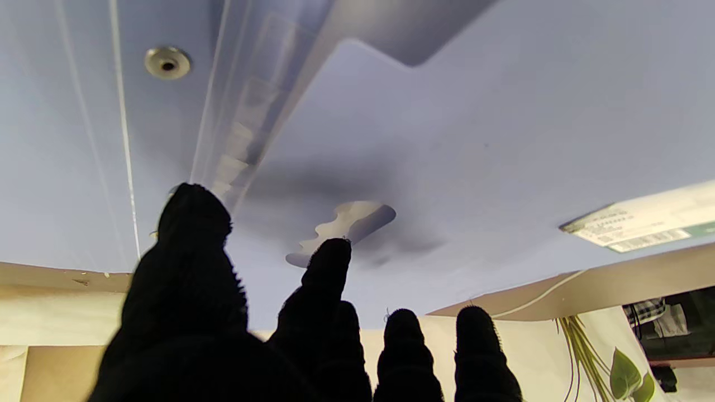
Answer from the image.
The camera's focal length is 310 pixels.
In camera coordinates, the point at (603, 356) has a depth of 21.2 inches.
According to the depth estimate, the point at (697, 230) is 5.6 inches from the camera.
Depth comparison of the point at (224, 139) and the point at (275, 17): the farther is the point at (224, 139).
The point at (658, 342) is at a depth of 92.0 inches.
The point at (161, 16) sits 3.2 inches from the camera.
